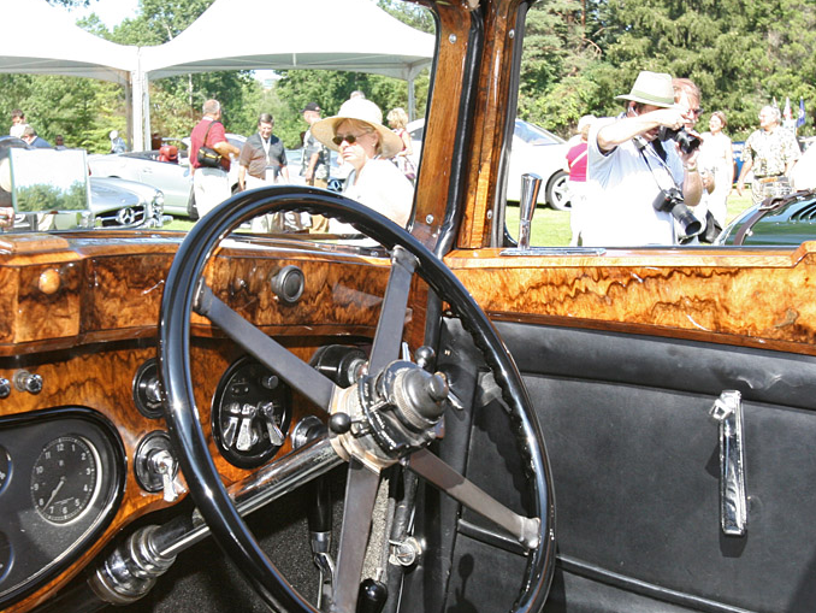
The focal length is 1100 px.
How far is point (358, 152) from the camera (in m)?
2.178
